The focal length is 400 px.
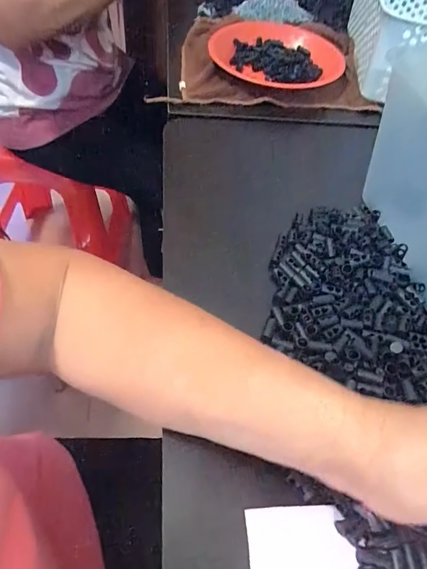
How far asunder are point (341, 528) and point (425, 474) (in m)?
0.09

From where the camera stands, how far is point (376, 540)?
0.24 meters

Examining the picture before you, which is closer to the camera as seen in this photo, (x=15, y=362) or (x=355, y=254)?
(x=15, y=362)

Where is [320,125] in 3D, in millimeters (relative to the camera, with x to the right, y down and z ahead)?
(149, -222, 564)

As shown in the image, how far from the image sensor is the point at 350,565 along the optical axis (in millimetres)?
233

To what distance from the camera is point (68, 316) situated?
0.853ft

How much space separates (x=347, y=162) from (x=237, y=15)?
1.207 ft

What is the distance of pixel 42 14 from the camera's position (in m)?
0.62

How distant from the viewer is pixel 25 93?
29.53 inches

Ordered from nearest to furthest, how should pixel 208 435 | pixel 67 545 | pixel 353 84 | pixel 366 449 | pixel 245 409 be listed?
1. pixel 366 449
2. pixel 245 409
3. pixel 208 435
4. pixel 67 545
5. pixel 353 84

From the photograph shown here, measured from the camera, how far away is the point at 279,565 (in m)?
0.23

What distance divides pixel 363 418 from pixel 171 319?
4.83 inches

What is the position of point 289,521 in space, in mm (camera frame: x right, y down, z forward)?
(46, 143, 244)

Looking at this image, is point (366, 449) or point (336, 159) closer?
point (366, 449)

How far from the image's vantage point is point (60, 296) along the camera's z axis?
0.868ft

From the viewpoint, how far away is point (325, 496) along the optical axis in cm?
25.1

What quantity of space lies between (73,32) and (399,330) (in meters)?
0.76

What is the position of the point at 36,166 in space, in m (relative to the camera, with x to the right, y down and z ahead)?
(-0.392, -0.262, 0.896)

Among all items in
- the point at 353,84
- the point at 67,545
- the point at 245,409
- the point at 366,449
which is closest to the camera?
the point at 366,449

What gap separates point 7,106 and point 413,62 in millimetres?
706

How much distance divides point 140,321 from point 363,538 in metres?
0.18

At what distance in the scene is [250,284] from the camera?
740 mm

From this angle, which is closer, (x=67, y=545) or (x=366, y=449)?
(x=366, y=449)
